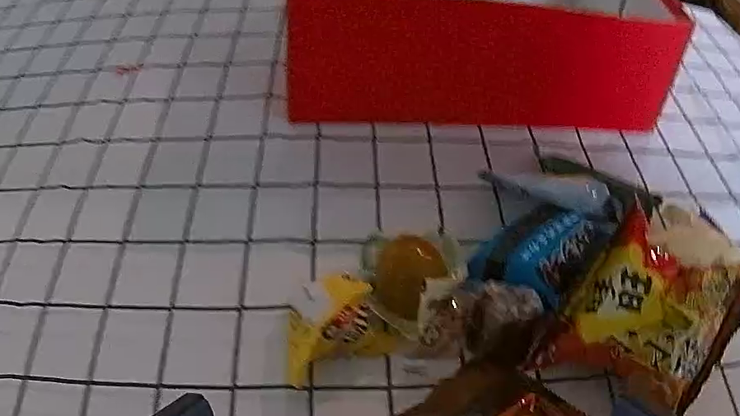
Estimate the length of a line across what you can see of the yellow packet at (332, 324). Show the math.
True size: about 3.9 cm
Edges: (316, 280), (344, 356)
Size in the image = sqrt((344 - 316)^2 + (356 - 280)^2) = 81 px
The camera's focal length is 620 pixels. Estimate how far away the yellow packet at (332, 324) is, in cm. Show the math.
Depth = focal length * true size / size in the image = 620 * 3.9 / 81 = 29.9 cm
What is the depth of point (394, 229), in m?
0.367
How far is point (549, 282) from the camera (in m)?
0.307
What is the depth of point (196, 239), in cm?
34.7
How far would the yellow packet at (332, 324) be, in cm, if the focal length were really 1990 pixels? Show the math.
Depth = focal length * true size / size in the image = 1990 * 3.9 / 81 = 95.8 cm
